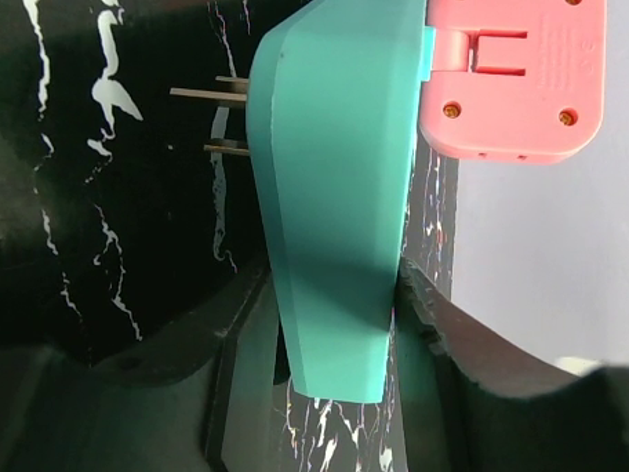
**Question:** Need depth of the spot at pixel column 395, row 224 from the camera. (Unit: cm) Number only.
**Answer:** 11.5

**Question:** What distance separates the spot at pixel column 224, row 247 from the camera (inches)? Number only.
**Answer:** 5.9

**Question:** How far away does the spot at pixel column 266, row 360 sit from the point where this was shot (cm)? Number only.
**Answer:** 11.7

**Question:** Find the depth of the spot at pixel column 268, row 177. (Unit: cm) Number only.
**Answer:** 11.0

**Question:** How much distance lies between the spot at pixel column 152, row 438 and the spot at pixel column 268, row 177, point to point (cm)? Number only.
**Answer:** 6.5

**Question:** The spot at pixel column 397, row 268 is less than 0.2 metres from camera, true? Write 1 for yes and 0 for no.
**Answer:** 1

